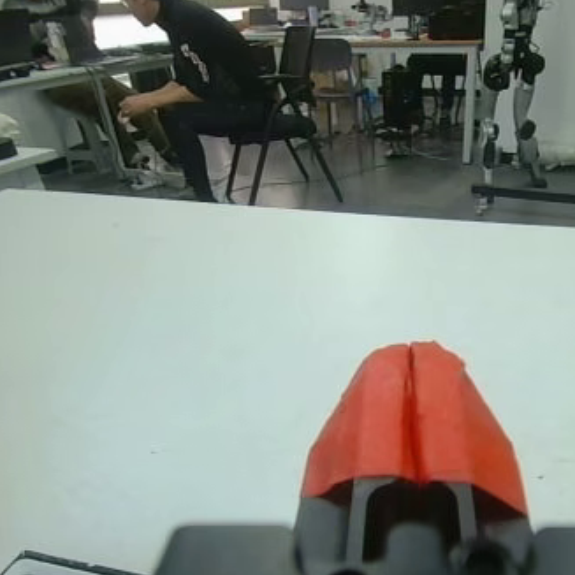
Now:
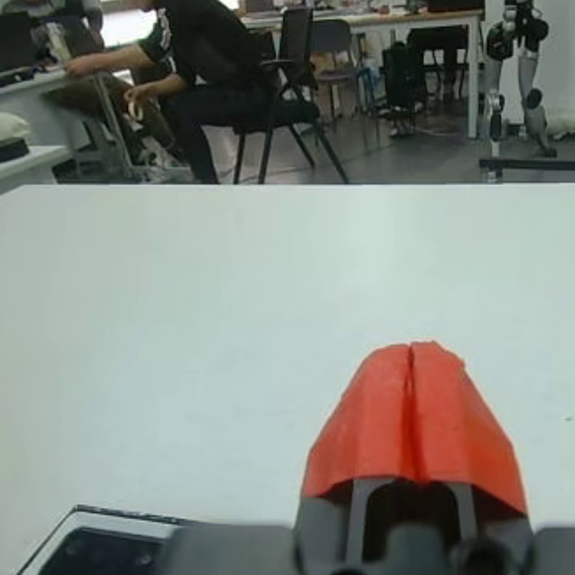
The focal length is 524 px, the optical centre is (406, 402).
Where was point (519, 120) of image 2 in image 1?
[512, 149]
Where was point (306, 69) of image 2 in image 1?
[306, 85]
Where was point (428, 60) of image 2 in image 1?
[426, 84]
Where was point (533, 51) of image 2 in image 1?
[529, 84]
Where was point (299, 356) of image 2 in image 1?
[275, 392]
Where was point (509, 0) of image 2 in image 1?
[507, 34]
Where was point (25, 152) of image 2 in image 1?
[13, 153]
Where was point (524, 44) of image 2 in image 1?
[521, 77]
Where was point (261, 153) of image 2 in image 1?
[255, 164]
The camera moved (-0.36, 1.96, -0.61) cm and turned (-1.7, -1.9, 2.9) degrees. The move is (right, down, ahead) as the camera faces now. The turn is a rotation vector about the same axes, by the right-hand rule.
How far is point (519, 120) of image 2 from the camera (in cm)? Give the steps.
In image 1: (512, 149)
Lens distortion: small
Without the rotation = (512, 149) rotated by (1.7, 1.9, -2.9) degrees = (518, 122)
Parallax in y = 122 - 120 = 2 px, too small to triangulate
Depth by eye ≈ 306.9 cm
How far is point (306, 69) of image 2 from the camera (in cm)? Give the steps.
In image 1: (306, 85)
Lens distortion: small
Without the rotation = (306, 85) rotated by (1.7, 1.9, -2.9) degrees = (306, 71)
Parallax in y = 71 - 69 = 2 px, too small to triangulate
Depth by eye ≈ 277.3 cm
